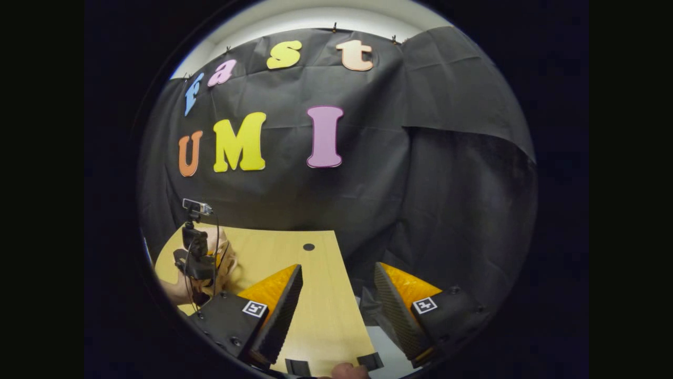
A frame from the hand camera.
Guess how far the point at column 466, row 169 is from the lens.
0.58 meters

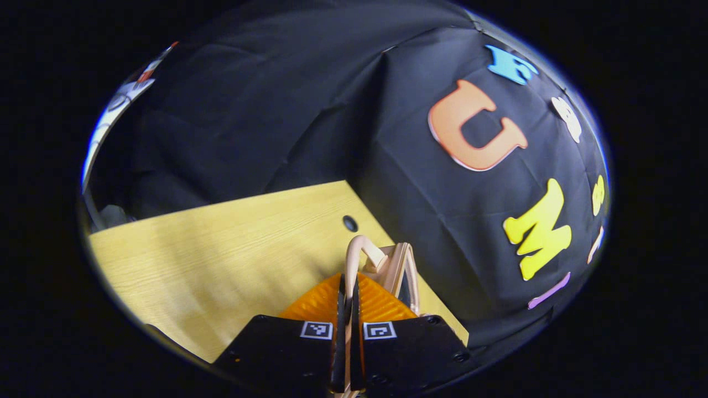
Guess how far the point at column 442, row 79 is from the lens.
0.37 meters

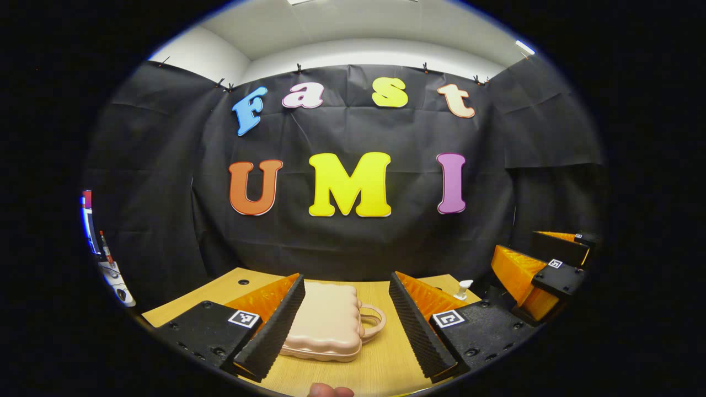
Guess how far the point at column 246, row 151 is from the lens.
0.72 meters

